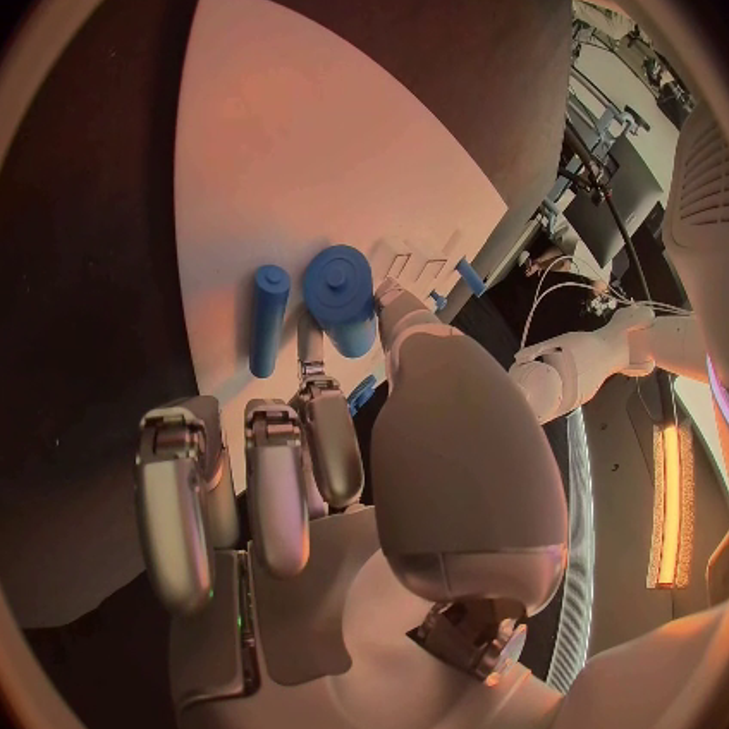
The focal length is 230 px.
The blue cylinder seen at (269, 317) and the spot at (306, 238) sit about 3 cm from each other.
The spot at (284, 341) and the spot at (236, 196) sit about 8 cm from each other.
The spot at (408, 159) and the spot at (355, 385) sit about 28 cm from each other.
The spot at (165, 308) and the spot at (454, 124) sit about 15 cm from each other.
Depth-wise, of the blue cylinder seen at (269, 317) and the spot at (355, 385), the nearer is the blue cylinder seen at (269, 317).
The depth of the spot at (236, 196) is 6 cm.
